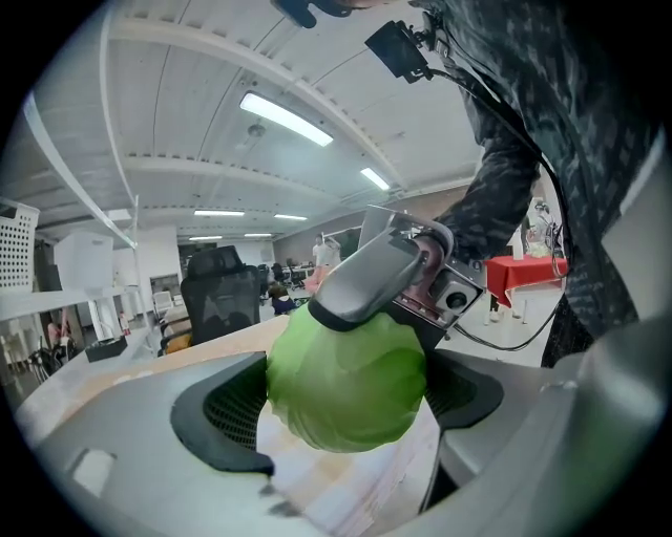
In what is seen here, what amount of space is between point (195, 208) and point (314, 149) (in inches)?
137.94

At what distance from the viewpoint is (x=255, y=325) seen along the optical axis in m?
0.57

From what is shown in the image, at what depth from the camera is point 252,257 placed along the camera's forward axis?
5008 mm

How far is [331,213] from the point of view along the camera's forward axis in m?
5.24

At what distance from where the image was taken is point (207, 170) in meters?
1.92

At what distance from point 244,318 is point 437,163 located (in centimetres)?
443.1

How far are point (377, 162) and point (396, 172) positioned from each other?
2.799ft

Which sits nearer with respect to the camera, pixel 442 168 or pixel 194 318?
pixel 194 318

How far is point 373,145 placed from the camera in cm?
225.5

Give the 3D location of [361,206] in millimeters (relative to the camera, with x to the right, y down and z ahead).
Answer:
(717, -2023, 4793)

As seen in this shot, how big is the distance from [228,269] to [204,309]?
0.961 ft

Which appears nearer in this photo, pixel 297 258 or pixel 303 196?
pixel 303 196

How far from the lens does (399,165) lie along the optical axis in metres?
3.04

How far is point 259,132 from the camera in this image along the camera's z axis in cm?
131.3

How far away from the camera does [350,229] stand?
4.87 m

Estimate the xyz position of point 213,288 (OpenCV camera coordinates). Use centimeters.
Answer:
(-75.1, 11.6, 80.1)

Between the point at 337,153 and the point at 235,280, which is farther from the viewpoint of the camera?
the point at 337,153
